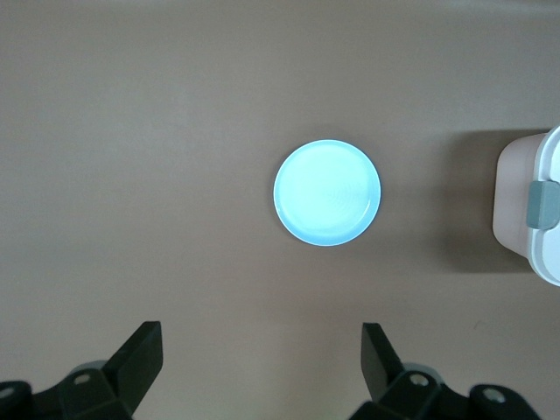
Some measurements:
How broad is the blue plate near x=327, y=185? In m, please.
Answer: 0.185 m
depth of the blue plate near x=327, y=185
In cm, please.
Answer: 60.5 cm
